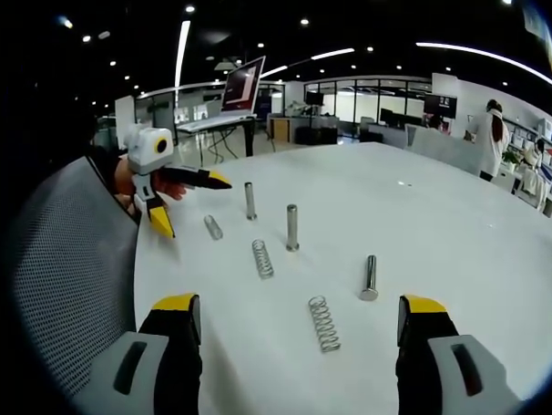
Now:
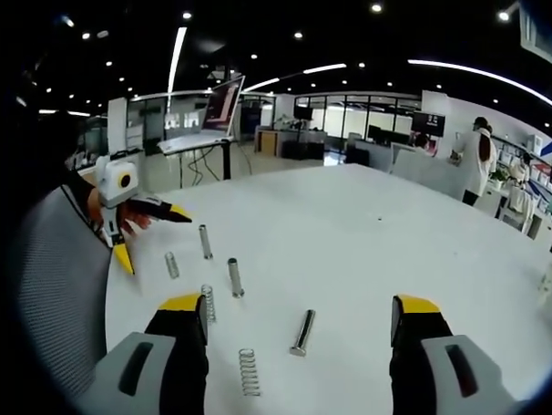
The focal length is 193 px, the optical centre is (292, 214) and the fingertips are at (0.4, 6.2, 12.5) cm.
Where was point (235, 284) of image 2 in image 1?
[292, 235]
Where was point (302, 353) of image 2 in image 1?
[375, 294]
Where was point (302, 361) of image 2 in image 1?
[374, 304]
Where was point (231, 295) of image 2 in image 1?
[285, 249]
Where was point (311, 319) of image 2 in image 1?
[373, 263]
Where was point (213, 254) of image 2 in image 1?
[257, 214]
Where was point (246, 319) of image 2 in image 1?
[307, 269]
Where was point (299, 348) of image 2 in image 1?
[371, 290]
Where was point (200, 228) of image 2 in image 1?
[246, 185]
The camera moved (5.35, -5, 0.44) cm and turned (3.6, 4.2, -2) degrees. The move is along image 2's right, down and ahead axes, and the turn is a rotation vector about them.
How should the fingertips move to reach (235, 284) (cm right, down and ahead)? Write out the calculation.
Same point in image 1: (292, 235)
Lens distortion: too large to triangulate
Depth by eye ≈ 22.1 cm
Right of the camera ≈ -7.1 cm
Down from the camera ≈ 8.6 cm
Offset = (right, down, depth) - fingertips = (-7.1, 8.6, 22.1) - (0.4, 6.2, 12.5) = (-7.5, 2.4, 9.6) cm
Between the fingers? no
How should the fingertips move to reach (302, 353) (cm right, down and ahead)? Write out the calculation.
Same point in image 1: (375, 294)
Lens distortion: too large to triangulate
Depth by eye ≈ 16.4 cm
Right of the camera ≈ 1.1 cm
Down from the camera ≈ 14.5 cm
Offset = (right, down, depth) - fingertips = (1.1, 14.5, 16.4) - (0.4, 6.2, 12.5) = (0.7, 8.3, 3.9) cm
Between the fingers? no
